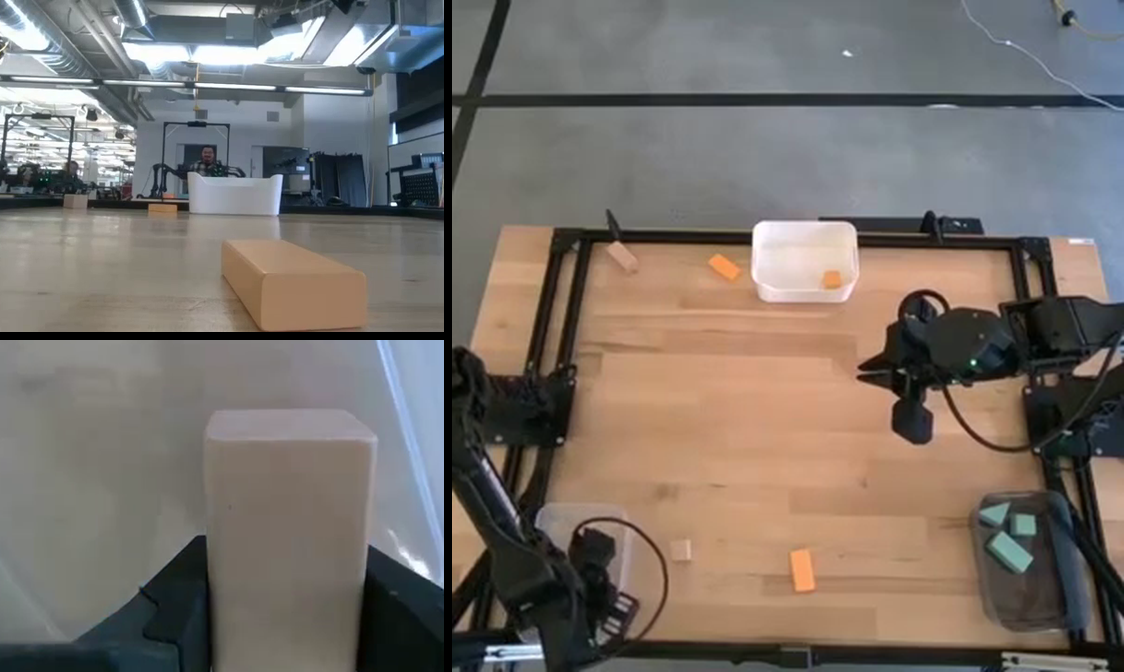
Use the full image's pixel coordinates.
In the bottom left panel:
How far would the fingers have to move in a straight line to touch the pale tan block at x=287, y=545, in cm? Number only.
3.6

